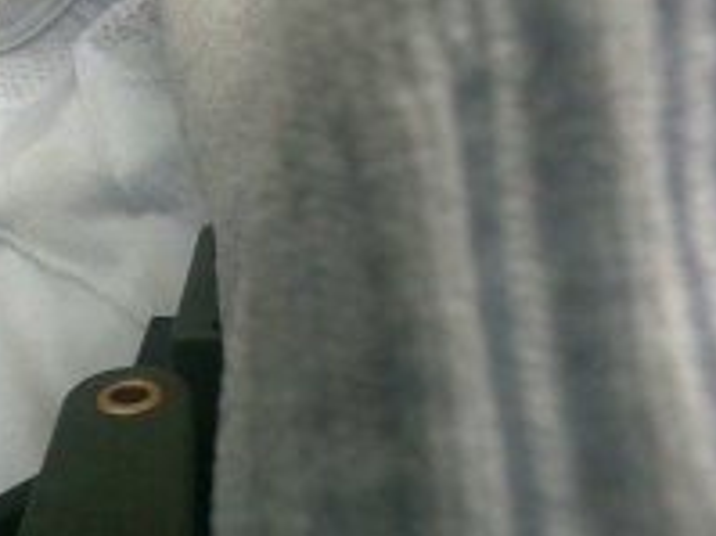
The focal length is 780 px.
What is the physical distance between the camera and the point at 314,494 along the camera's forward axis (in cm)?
6.7

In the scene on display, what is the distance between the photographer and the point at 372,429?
66 millimetres

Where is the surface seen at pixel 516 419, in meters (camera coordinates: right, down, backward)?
(0.012, 0.012, -0.063)

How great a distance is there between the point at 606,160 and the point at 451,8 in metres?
0.017

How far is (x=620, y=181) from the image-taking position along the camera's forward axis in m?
0.063

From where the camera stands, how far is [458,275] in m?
0.064

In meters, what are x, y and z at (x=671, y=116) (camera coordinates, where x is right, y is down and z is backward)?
(0.024, -0.012, -0.062)

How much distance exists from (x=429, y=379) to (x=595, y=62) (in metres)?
0.028

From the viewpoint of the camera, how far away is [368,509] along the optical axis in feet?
0.216

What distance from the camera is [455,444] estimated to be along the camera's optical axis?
0.064 metres

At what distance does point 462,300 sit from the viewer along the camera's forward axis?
6.4 cm

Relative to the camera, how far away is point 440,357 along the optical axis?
0.064 metres

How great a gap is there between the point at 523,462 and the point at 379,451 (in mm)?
11

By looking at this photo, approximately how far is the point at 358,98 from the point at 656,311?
2.9cm

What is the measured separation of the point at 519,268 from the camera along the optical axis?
0.209 feet

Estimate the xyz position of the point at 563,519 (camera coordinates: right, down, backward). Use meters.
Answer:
(0.016, 0.019, -0.063)
